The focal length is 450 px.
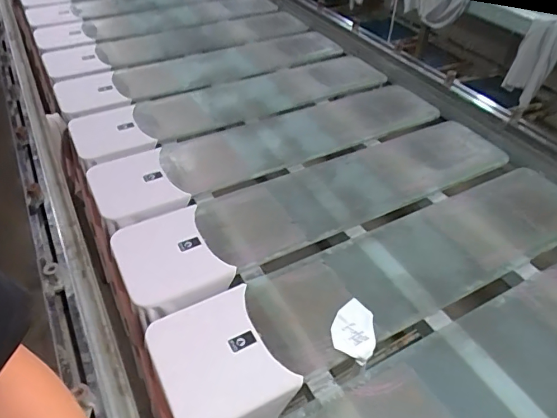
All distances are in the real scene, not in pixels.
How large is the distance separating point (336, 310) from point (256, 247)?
18.5cm

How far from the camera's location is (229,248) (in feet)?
2.62

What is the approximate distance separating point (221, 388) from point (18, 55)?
1281 mm

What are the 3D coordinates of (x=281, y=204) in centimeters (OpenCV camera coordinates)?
(0.6, -0.8, 89.2)

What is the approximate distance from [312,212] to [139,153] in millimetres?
423

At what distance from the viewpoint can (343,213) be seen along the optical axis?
34.81 inches

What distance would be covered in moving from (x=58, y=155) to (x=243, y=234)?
0.55 meters

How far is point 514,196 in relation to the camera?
952 mm

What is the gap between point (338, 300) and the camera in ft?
2.43

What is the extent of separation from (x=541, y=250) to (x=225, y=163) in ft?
2.20

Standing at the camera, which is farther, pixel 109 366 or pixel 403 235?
pixel 403 235

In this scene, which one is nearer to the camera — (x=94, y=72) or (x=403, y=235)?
(x=403, y=235)

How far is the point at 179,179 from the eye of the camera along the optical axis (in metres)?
0.96

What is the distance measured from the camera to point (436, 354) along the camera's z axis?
2.205ft

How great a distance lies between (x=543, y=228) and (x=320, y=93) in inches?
28.41

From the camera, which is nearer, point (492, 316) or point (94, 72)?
point (492, 316)

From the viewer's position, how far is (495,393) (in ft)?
2.10

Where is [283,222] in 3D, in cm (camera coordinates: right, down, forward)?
(1.0, 2.7, 86.9)

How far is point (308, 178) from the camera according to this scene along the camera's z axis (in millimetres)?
950

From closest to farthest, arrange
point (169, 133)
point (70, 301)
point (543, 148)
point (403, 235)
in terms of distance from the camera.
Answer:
point (70, 301), point (403, 235), point (169, 133), point (543, 148)

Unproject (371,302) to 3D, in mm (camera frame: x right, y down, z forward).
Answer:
(154, 155, 738)

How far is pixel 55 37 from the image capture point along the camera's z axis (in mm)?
1516

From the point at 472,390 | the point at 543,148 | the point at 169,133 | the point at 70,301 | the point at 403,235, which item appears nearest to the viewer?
the point at 472,390
